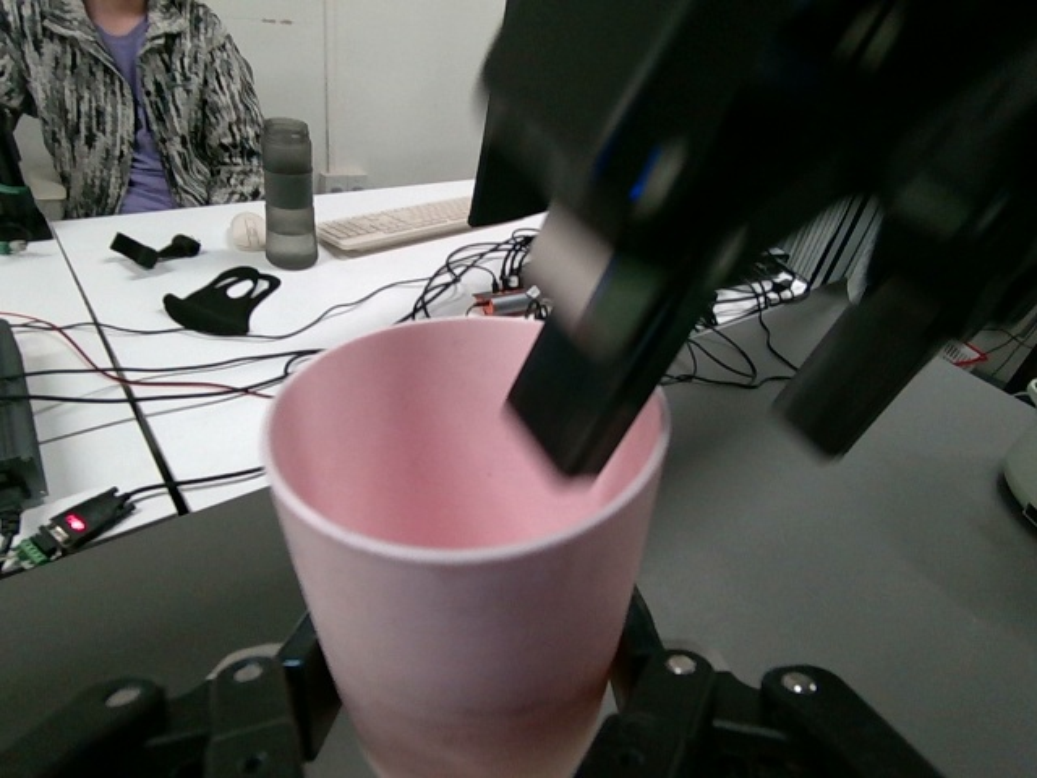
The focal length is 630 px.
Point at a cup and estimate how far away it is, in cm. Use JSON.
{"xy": [465, 574], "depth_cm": 8.1}
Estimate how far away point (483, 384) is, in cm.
14.0
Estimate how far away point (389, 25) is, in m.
2.151
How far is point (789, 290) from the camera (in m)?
1.218
